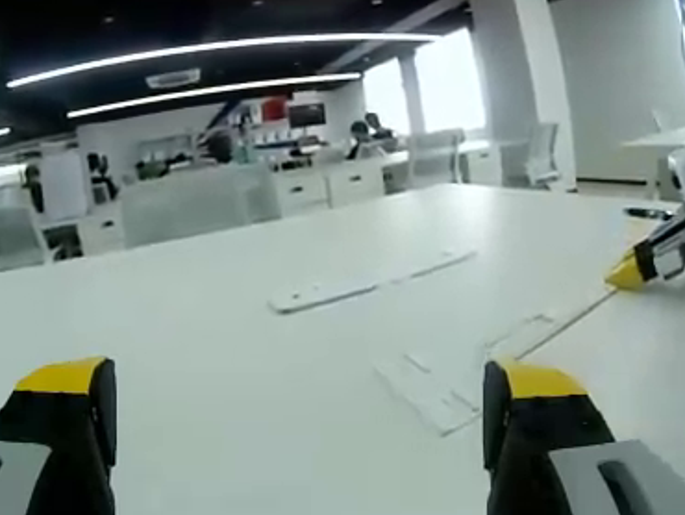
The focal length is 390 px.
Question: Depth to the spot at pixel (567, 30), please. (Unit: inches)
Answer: 152.9 inches

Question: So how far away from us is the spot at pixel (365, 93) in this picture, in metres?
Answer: 5.384 metres

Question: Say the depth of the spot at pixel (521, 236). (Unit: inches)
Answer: 27.8 inches

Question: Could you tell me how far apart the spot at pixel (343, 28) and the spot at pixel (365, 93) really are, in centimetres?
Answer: 106.2 centimetres

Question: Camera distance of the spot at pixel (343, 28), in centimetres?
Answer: 458.6 centimetres

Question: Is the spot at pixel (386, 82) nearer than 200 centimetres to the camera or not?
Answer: nope

